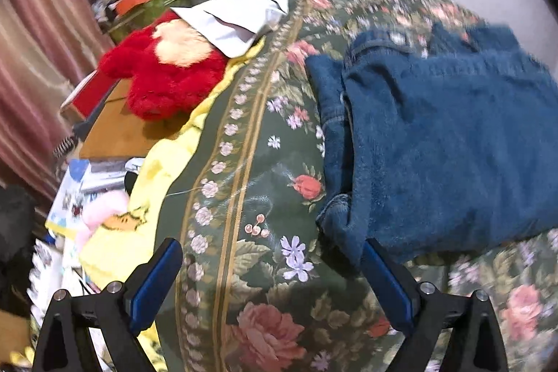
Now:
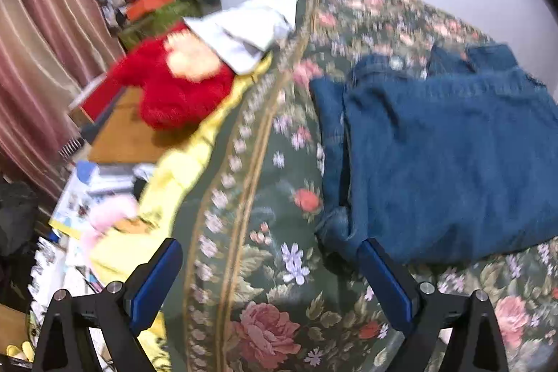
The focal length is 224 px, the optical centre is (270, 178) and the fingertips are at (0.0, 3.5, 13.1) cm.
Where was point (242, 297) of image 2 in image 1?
[238, 297]
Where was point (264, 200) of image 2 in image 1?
[259, 188]
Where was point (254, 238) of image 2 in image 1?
[249, 232]
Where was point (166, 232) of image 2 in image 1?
[154, 227]
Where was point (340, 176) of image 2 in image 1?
[343, 159]
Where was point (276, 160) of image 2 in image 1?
[271, 144]
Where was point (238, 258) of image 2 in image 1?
[232, 254]
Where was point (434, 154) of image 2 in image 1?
[443, 135]
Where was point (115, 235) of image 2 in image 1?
[102, 233]
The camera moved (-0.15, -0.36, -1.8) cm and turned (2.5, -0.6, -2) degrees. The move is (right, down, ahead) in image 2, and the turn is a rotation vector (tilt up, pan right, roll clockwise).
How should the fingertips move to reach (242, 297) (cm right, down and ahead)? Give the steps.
In image 1: (238, 297)
Lens distortion: large, but it has little effect on this depth
Without the rotation = (238, 297) rotated by (-2.5, 0.6, 2) degrees = (235, 308)
Parallax in y = 308 − 297 = 11 px
Pixels from centre = 308 − 178 = 130 px
Depth = (focal length × move down − pixels from centre × move ahead) / parallax = (224 × (-0.36) − 130 × (-1.8)) / 11 = (-80.64 − (-234)) / 11 = 153.36 / 11 = 13.9 cm
Right of the camera ≈ -1.9 cm
Down from the camera ≈ 8.2 cm
From the fingertips = (right, down, depth) − fingertips = (-1.9, 8.2, 13.9) − (0.0, 3.5, 13.1) = (-1.9, 4.7, 0.8) cm
Would closing now pinch that exact spot? no
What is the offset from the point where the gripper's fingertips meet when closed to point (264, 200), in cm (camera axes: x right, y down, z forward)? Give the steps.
In image 1: (259, 188)
Lens distortion: small
Without the rotation = (259, 188) rotated by (-2.5, 0.6, 2) degrees = (261, 197)
Parallax in x = 261 − 264 = -3 px, too small to triangulate
Estimated depth ≈ 16.6 cm
Right of the camera = (x − centre x) × depth / focal length = (264 − 270) × 16.6 / 224 = -0.4 cm
Down from the camera = (y − centre y) × depth / focal length = (200 − 178) × 16.6 / 224 = 1.6 cm
From the fingertips = (right, down, depth) − fingertips = (-0.4, 1.6, 16.6) − (0.0, 3.5, 13.1) = (-0.4, -1.9, 3.5) cm
Would closing now pinch that exact spot? no
